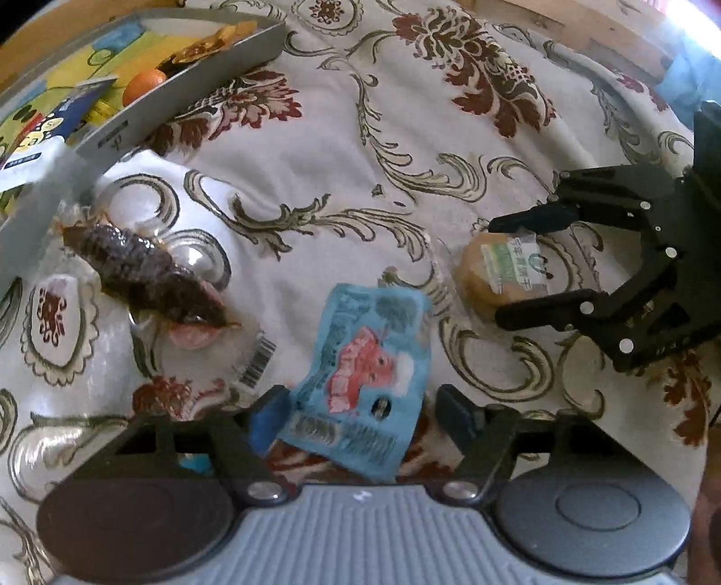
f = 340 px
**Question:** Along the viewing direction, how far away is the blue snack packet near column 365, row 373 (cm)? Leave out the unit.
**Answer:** 13.5

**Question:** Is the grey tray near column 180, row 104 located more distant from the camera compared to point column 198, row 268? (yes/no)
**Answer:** yes

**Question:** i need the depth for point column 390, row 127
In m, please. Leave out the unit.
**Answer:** 0.238

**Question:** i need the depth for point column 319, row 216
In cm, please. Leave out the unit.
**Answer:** 19.6

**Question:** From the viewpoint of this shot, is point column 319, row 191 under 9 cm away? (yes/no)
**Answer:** no

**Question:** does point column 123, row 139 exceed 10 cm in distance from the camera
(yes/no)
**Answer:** yes

